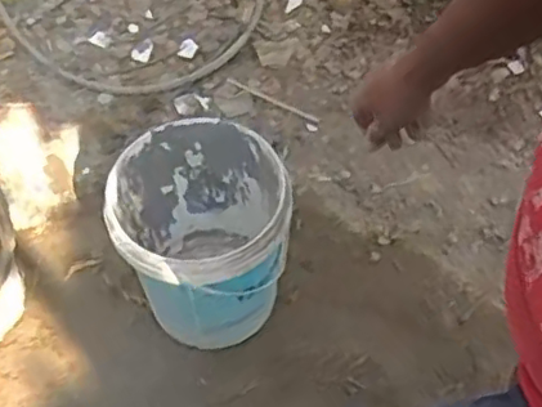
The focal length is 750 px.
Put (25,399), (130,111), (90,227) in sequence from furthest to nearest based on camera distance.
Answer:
(130,111) → (90,227) → (25,399)

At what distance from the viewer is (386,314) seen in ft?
5.193

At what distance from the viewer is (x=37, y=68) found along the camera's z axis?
76.76 inches

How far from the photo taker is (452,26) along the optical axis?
692 mm

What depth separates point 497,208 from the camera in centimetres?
172.5

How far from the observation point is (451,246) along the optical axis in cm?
167.2

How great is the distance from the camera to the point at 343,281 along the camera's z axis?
1630 millimetres

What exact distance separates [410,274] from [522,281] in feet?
3.884

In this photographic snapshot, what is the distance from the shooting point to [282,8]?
208.4 cm

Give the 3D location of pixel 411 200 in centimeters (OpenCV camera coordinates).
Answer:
(32.7, -0.8, 175.7)

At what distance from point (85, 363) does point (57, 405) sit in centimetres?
9.6

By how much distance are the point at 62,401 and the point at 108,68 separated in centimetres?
88.8

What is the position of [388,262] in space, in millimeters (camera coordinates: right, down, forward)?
(258, 129, 1657)

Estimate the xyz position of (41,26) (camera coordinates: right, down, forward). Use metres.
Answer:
(-0.628, -0.485, 2.038)

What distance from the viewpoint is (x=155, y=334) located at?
5.083ft

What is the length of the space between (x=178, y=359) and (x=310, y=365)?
269 mm

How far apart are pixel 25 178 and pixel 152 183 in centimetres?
44.7

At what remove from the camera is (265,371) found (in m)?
1.511

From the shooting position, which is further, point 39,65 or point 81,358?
point 39,65

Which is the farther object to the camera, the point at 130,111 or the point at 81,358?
the point at 130,111

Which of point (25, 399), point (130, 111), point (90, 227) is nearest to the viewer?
point (25, 399)

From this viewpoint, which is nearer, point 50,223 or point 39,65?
point 50,223

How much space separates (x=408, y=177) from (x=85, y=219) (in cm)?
76.8
